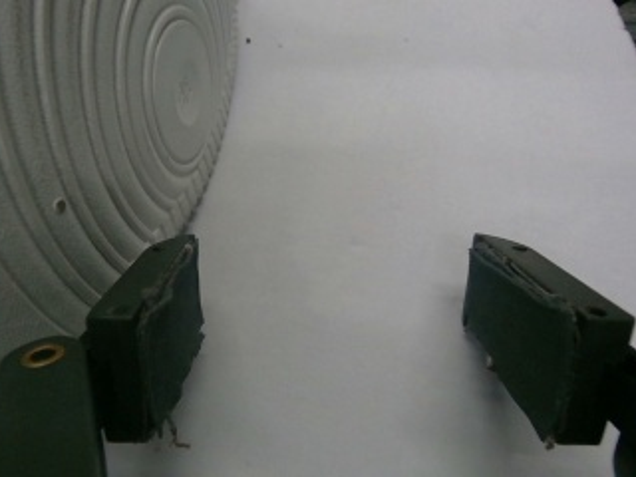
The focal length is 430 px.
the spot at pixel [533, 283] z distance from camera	2.9 inches
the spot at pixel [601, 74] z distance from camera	5.9 inches
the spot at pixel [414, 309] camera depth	4.4 inches
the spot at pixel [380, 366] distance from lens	4.1 inches
